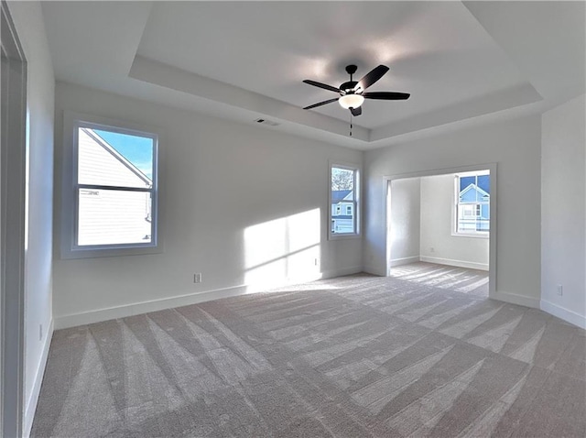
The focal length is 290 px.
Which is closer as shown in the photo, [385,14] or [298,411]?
[298,411]

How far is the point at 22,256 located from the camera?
1.54 meters

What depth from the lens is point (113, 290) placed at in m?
3.41

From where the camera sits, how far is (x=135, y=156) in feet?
11.9

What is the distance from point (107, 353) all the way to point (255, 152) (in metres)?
3.24

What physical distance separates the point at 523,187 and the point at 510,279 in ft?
4.39

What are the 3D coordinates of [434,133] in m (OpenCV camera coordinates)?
(2.41, -1.46, 4.89)

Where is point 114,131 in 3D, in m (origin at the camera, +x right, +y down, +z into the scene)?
(-2.15, -1.06, 3.47)

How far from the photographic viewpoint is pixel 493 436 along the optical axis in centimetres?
165

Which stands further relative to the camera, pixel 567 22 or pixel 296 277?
pixel 296 277

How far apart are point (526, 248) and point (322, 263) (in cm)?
318

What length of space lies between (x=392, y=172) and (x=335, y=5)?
392cm

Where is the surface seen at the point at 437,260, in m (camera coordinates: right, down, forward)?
(3.78, 1.09, 7.53)

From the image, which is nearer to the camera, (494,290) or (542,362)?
(542,362)

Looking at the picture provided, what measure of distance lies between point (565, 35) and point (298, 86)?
8.28 feet

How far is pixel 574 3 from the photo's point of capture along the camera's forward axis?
187 cm

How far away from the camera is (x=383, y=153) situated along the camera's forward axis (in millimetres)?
5906

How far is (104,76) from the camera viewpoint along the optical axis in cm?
299

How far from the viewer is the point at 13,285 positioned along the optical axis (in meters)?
1.49

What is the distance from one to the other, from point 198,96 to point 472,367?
12.9 ft

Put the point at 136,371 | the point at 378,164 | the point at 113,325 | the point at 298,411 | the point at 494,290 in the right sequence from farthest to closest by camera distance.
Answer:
the point at 378,164, the point at 494,290, the point at 113,325, the point at 136,371, the point at 298,411

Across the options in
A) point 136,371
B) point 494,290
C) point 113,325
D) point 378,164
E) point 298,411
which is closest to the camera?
point 298,411

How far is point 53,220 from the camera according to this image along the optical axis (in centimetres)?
304
